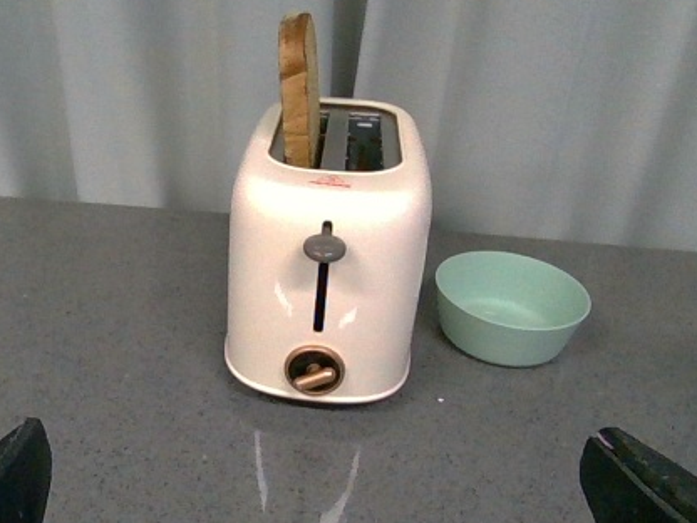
1. What width must the gripper clear to close on the mint bowl at (510, 309) (m)?
0.116 m
